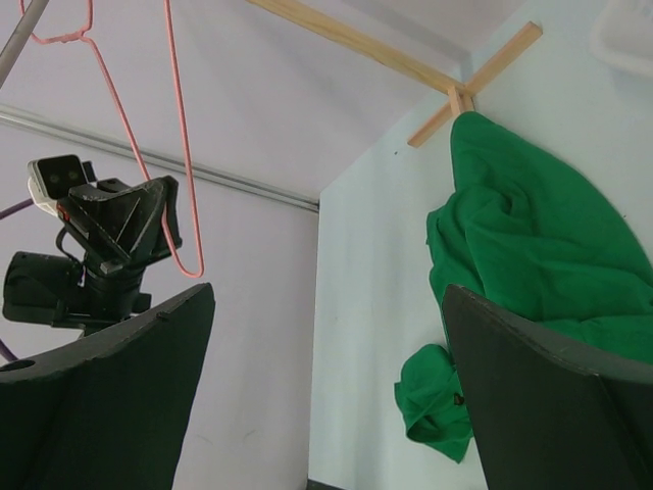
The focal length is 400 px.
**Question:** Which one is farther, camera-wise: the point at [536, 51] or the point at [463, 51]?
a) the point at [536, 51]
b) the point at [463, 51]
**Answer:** b)

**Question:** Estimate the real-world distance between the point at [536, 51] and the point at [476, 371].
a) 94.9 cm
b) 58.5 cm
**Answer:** b)

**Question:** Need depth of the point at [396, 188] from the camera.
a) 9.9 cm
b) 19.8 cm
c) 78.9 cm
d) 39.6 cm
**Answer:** c)

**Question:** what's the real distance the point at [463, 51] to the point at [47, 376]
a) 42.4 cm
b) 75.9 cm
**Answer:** b)

